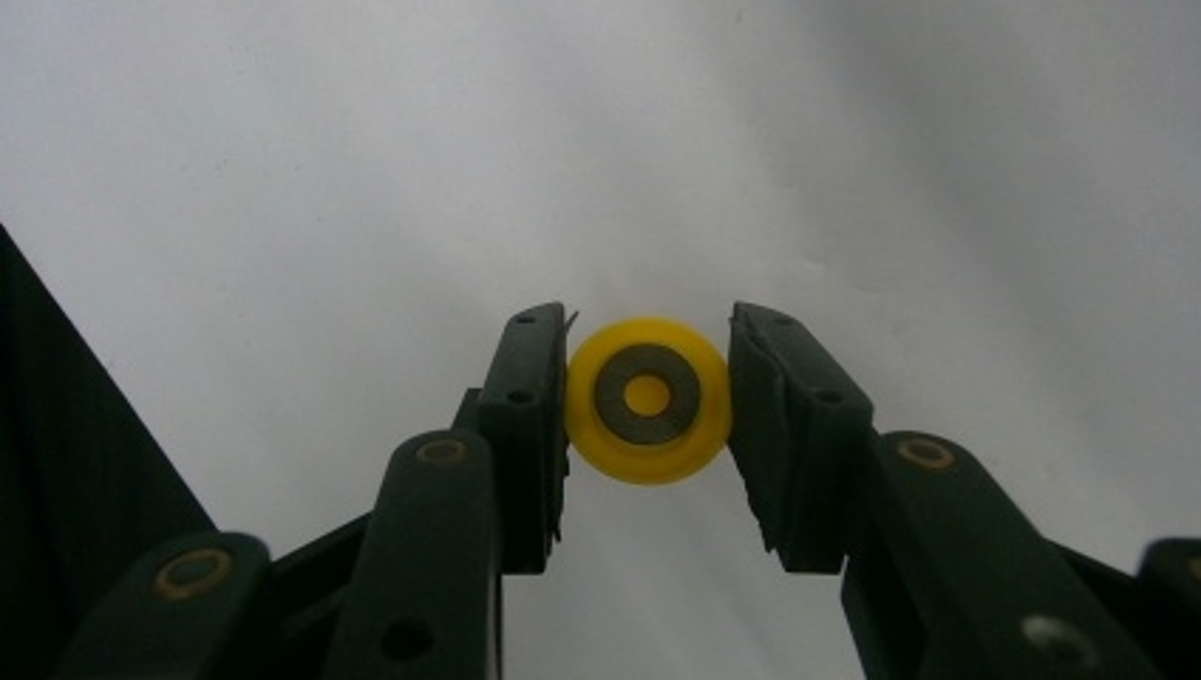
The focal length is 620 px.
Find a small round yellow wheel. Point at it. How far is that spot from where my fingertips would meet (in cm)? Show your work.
Where the fingertips would meet: pixel (648, 375), depth ≈ 11.2 cm
Small round yellow wheel: pixel (647, 417), depth ≈ 8.8 cm
Forward = object depth - fingertip depth = 8.8 - 11.2 = -2.4 cm
Right of the fingertips ≈ -0.2 cm
Down from the fingertips ≈ 0.5 cm
Total distance = sqrt(forward^2 + right^2 + down^2) = sqrt((-2.4)^2 + (-0.2)^2 + 0.5^2) = 2.5 cm
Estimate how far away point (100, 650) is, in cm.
4.7
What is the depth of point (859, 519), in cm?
7.1
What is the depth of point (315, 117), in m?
0.153
